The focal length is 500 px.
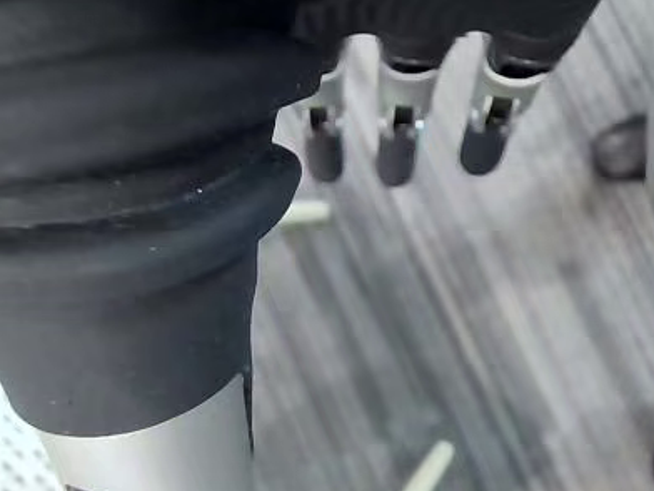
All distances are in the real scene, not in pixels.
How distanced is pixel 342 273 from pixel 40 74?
660mm

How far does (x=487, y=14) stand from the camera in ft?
0.25

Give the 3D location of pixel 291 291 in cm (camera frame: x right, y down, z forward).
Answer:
(-5.1, 6.6, 74.4)

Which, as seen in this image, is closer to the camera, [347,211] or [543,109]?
[543,109]

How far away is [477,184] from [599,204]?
0.465 feet

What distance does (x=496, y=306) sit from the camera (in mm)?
613

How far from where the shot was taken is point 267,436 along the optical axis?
806mm

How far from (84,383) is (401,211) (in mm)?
601

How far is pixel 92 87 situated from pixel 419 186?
0.61 m

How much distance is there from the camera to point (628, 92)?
51.2 centimetres

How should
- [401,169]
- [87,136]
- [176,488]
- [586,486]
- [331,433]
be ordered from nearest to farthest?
[87,136]
[176,488]
[401,169]
[586,486]
[331,433]

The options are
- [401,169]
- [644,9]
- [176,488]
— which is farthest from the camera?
[644,9]

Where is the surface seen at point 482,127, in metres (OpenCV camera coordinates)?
(0.052, -0.040, 0.163)

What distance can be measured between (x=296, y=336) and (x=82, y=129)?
719 millimetres

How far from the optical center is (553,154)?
1.828 ft

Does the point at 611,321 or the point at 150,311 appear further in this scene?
the point at 611,321

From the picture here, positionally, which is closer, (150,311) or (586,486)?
(150,311)

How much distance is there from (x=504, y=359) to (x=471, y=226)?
173 millimetres

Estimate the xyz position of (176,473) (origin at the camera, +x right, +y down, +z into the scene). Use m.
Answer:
(-0.020, 0.031, 0.074)

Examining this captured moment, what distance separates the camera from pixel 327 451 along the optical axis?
0.76 meters

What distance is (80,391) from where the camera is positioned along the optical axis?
0.218ft

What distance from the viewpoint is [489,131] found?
0.533 feet

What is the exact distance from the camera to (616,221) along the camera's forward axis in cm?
53.8
